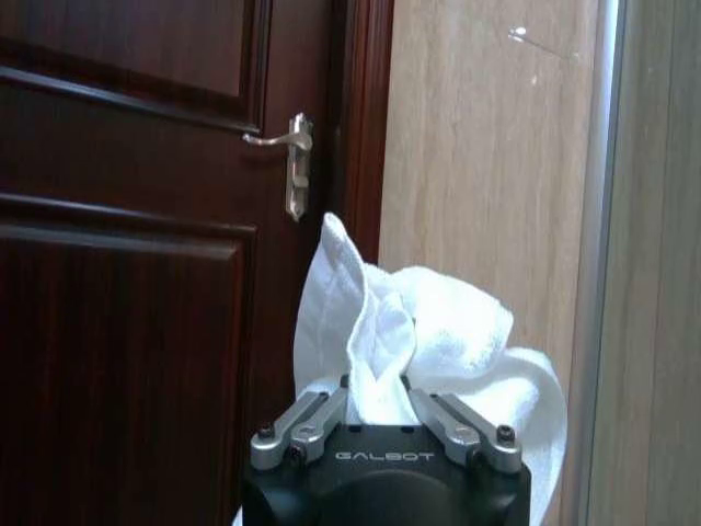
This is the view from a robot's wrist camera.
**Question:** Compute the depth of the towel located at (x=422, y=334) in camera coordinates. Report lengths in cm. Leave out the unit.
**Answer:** 20.7

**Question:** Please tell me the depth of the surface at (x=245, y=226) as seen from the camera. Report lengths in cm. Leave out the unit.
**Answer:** 63.4

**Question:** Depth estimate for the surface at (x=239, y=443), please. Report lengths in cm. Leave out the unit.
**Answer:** 64.3

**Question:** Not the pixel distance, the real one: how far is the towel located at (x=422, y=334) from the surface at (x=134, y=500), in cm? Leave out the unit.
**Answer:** 62.2

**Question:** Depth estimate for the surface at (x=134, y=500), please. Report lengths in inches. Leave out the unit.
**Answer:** 23.3

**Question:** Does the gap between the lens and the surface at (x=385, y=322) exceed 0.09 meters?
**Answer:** yes

